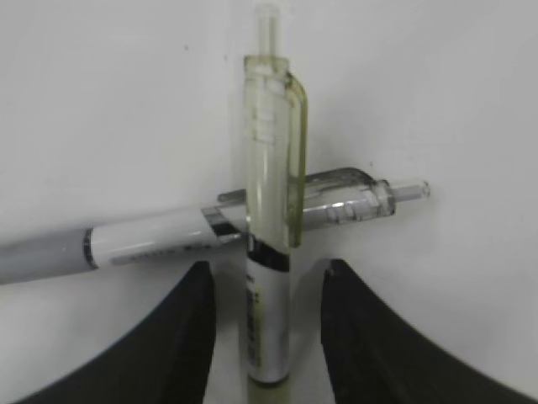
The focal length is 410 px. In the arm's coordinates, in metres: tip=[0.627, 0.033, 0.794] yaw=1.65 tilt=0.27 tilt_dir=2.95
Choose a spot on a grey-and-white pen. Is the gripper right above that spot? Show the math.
Grey-and-white pen: pixel (151, 239)
Going straight down, the gripper lands at: (266, 272)
Error right in the image ~ -0.031 m
Error up in the image ~ 0.013 m
Image right, in the arm's axes = (cos(yaw), sin(yaw)) = (cos(1.65), sin(1.65)) = (-0.079, 0.997)
Image up, in the arm's axes = (-sin(yaw), cos(yaw)) = (-0.997, -0.079)
Move = error right * image right + error up * image up = -0.031 * (-0.079, 0.997) + 0.013 * (-0.997, -0.079) = (-0.011, -0.032) m
Target = tip + move = (0.627, 0.033) + (-0.011, -0.032) = (0.616, 0.001) m
Distance to move = sqrt((-0.011)**2 + (-0.032)**2) = 0.034 m
Lined up (within 0.02 m)? 0.034 >= 0.02, so no
